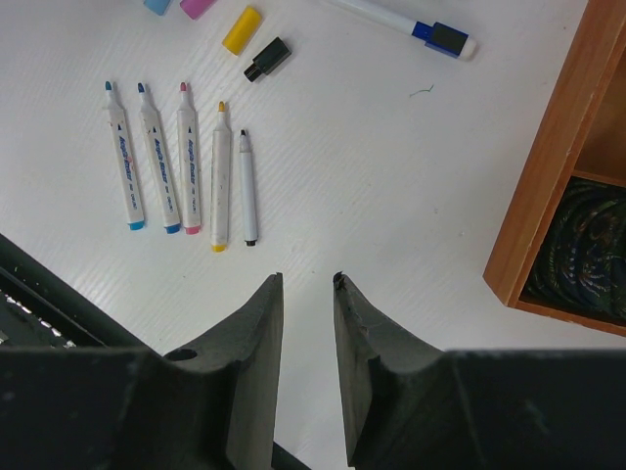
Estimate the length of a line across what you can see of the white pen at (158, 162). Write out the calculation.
Physical size ≈ 11.0 cm
Endpoints: (142, 85), (174, 232)
Apparent size = √((174 − 142)² + (232 − 85)²) = 150 px
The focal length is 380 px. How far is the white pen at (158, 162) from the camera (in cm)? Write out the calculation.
Distance from the camera = focal length × physical size ÷ apparent size = 380 × 11.0 ÷ 150 = 27.9 cm
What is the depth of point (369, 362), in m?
0.066
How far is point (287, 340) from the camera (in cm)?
32.3
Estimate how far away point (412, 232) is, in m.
0.285
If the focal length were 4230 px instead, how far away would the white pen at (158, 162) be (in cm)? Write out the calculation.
Distance from the camera = focal length × physical size ÷ apparent size = 4230 × 11.0 ÷ 150 = 310.2 cm
